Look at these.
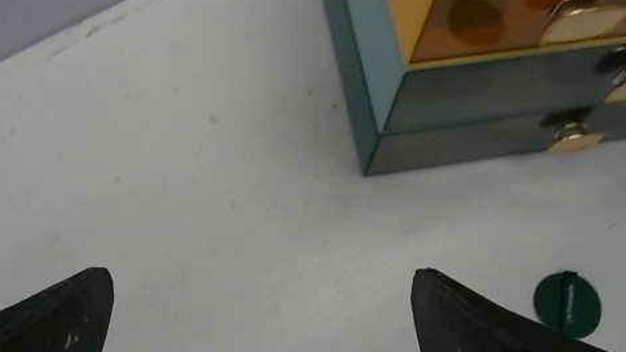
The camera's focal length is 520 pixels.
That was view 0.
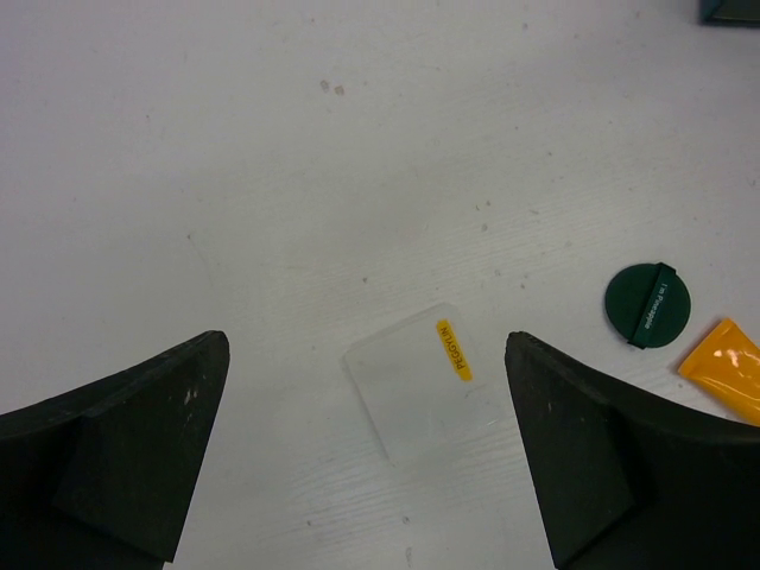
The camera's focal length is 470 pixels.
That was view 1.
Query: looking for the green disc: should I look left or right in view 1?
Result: right
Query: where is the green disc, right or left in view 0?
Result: right
